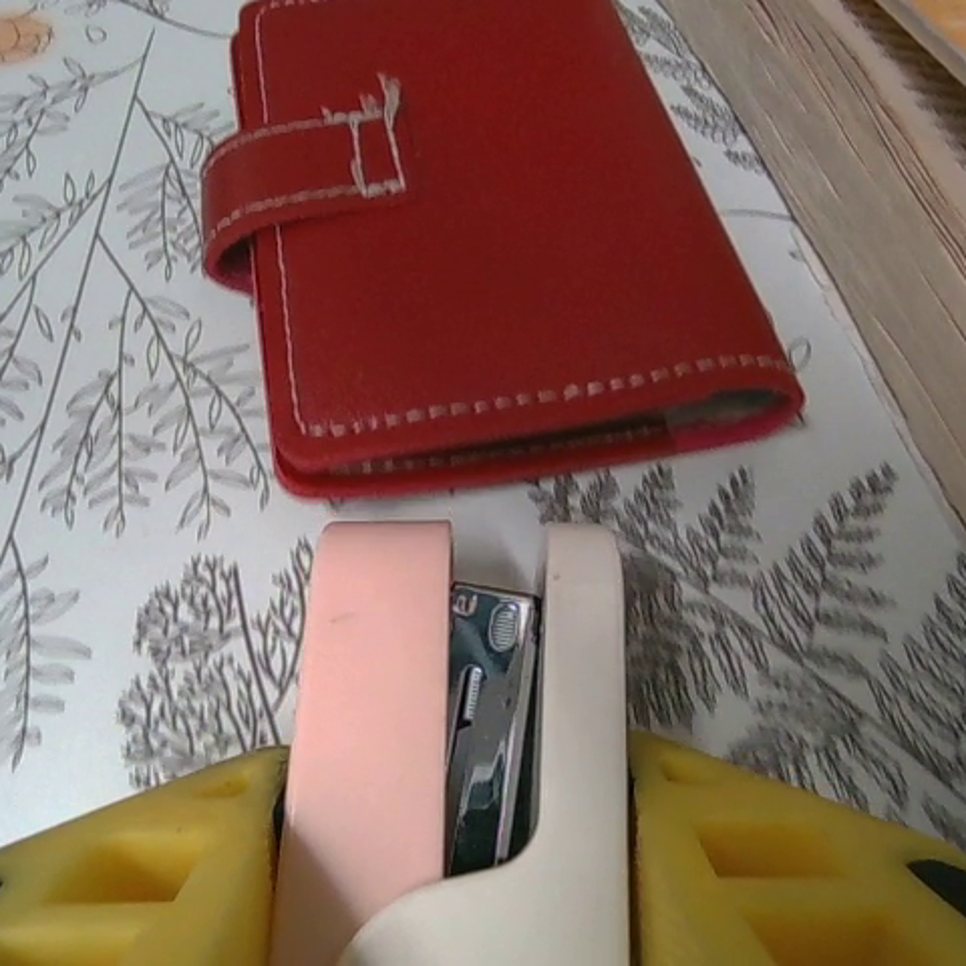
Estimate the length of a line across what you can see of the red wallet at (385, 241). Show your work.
Physical size ≈ 8.1 cm
Edge pixels: (207, 274), (702, 185)
Size in pixels = √((702 − 207)² + (274 − 185)²) = 503 px
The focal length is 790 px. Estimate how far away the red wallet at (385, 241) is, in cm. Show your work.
Depth = focal length × physical size / size in pixels = 790 × 8.1 / 503 = 12.7 cm
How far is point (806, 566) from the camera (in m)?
0.110
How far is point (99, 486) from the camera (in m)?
0.121
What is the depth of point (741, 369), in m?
0.106
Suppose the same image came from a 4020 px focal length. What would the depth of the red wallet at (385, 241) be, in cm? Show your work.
Depth = focal length × physical size / size in pixels = 4020 × 8.1 / 503 = 64.7 cm
